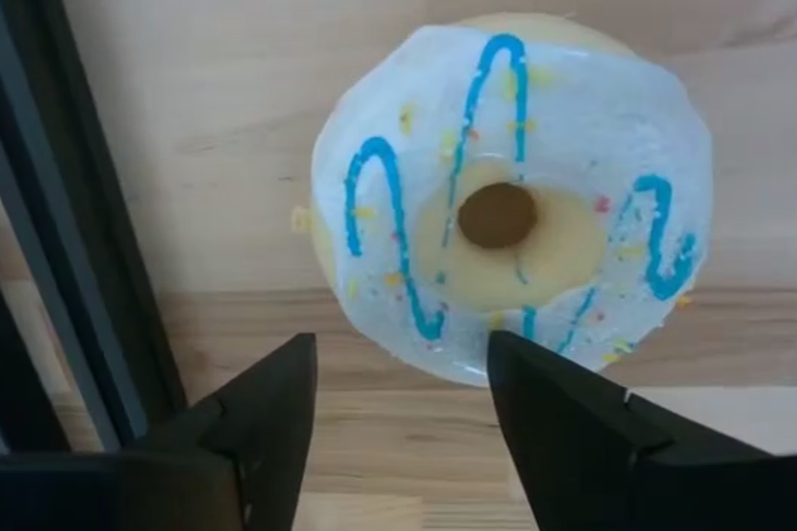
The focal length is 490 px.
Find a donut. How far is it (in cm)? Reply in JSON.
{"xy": [515, 175], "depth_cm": 9.1}
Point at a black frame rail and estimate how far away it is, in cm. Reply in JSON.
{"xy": [3, 32], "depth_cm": 10.5}
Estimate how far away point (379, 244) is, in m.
0.100
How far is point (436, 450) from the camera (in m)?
0.152
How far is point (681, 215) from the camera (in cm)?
8.8
